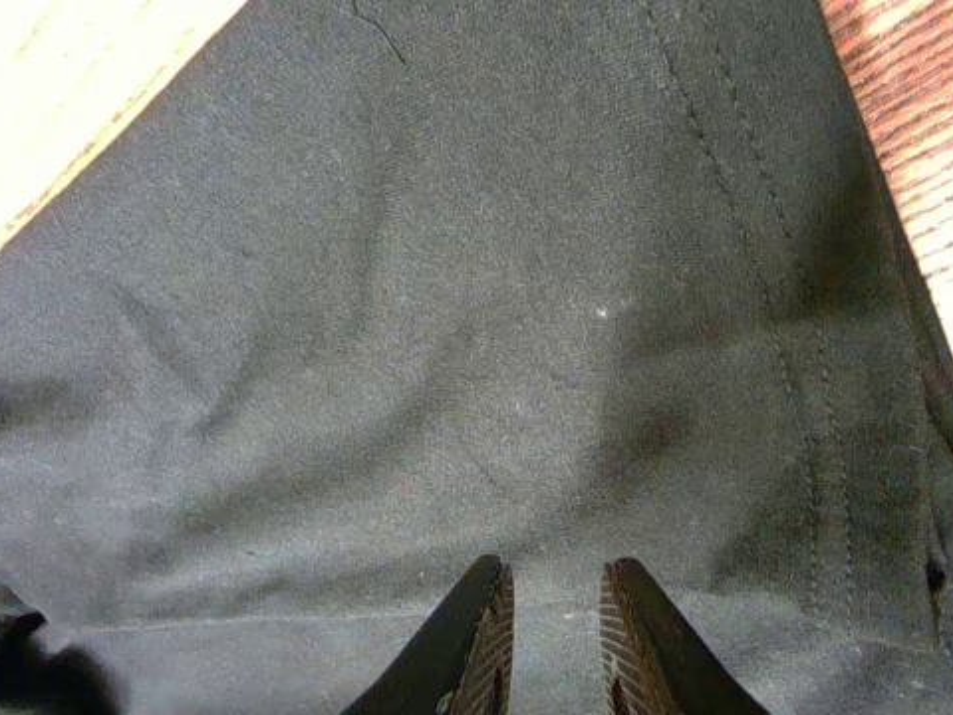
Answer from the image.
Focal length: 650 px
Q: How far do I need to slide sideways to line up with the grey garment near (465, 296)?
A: 1.9 centimeters left
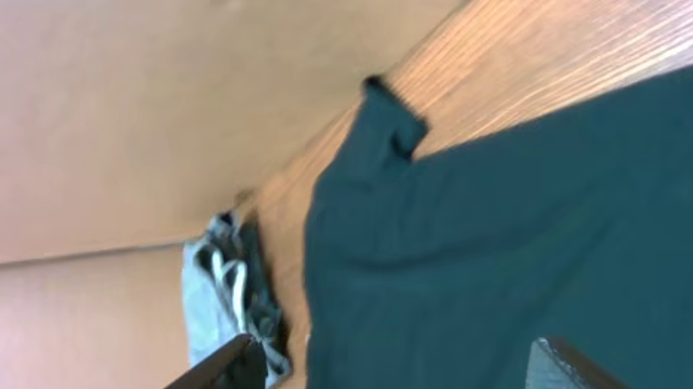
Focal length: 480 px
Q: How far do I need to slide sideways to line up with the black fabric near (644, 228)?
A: 18.1 centimeters right
